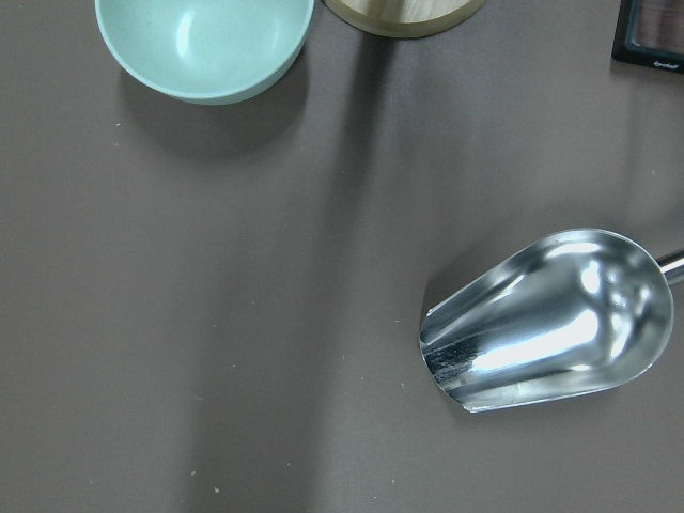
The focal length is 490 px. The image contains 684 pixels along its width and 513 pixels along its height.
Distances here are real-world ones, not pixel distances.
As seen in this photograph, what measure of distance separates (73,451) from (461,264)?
29.2 centimetres

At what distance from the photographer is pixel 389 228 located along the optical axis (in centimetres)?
33.8

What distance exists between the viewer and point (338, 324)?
1.099ft

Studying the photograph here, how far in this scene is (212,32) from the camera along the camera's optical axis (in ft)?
1.147

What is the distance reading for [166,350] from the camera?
0.338 metres

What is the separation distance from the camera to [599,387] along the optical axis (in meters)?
0.301

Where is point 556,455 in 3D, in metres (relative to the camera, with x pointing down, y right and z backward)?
(0.132, 0.139, -0.323)

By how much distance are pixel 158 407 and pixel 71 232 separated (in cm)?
13.7

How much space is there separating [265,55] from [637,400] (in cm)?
34.3

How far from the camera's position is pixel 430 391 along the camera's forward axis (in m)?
0.329

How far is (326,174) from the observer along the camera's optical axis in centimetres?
34.3

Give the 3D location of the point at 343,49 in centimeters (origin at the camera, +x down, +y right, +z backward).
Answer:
(-14.5, 0.0, -34.9)

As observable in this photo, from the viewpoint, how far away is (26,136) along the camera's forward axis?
0.352 metres

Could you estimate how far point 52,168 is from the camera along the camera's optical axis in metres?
0.350

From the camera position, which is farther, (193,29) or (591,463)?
(193,29)

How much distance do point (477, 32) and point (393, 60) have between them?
0.202 ft

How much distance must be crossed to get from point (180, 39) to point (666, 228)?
0.358 m

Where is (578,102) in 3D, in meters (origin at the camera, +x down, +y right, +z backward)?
(-0.105, 0.162, -0.340)

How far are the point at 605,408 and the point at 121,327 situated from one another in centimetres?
32.9
